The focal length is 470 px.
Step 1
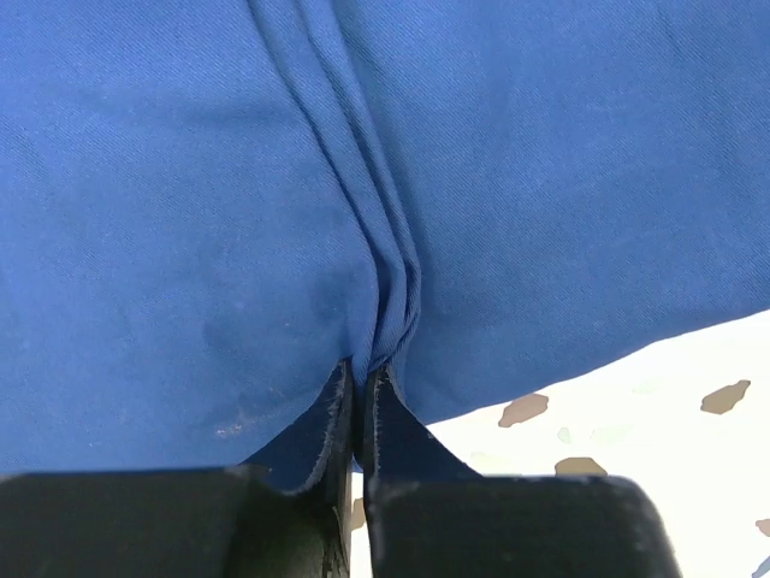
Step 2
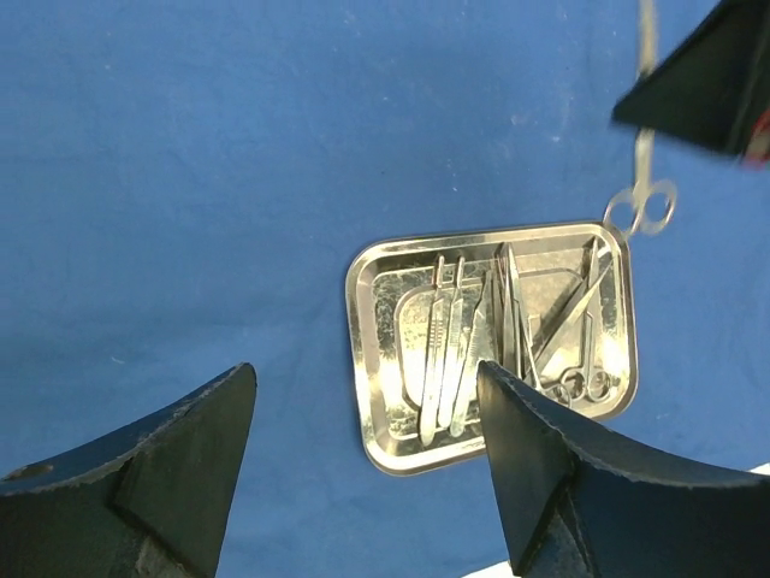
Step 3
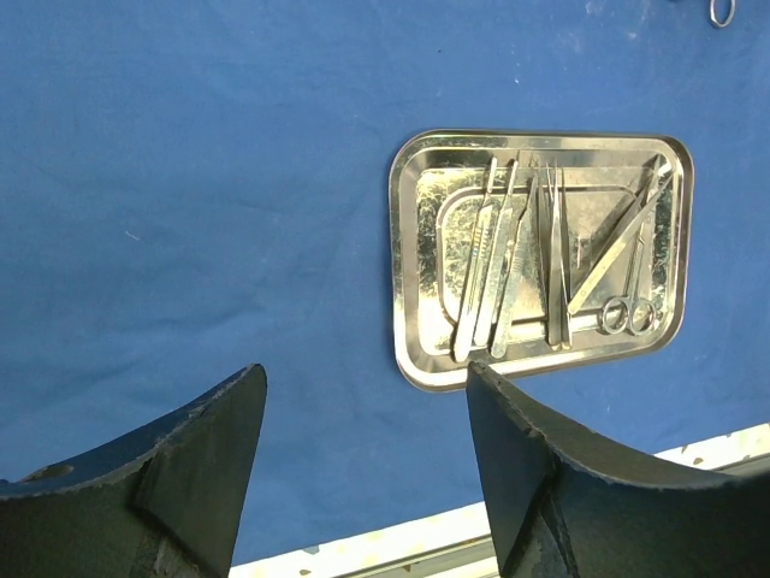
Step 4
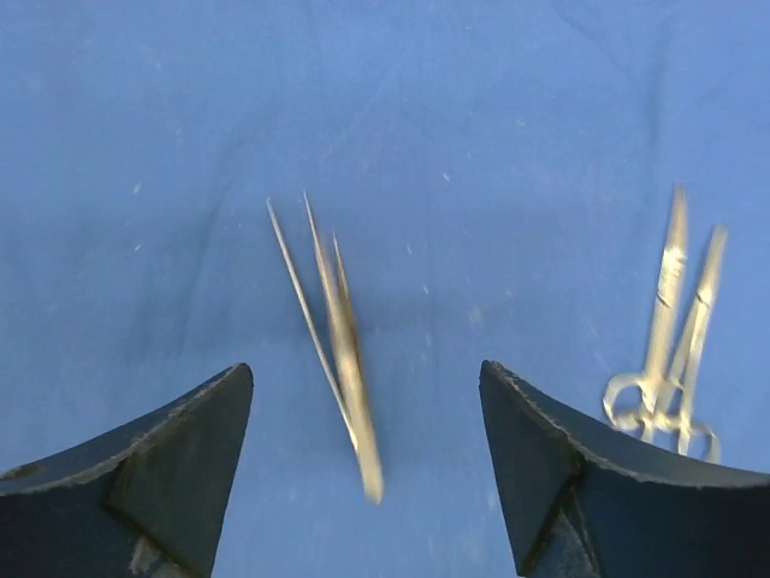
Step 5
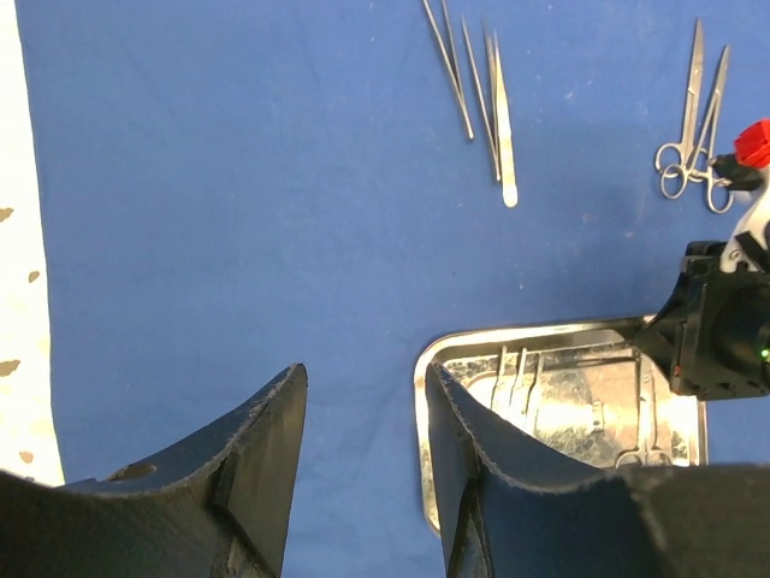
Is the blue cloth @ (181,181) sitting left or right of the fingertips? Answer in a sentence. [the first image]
I'd say left.
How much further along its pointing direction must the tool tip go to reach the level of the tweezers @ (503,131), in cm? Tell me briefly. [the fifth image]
25.6 centimeters from the fingertips.
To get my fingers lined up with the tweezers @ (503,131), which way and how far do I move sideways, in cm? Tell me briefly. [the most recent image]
Should be 9.7 centimeters to the right.
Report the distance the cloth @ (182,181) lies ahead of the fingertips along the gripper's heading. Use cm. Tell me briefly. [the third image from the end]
Close to 13.0 centimeters.
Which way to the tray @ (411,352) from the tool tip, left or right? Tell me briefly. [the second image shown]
My answer: right.
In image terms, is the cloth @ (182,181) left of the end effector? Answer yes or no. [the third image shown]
Yes.
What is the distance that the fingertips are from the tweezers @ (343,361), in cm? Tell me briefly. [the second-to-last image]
8.2 centimeters.
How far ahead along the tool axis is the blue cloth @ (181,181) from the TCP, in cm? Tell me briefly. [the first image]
Close to 4.3 centimeters.
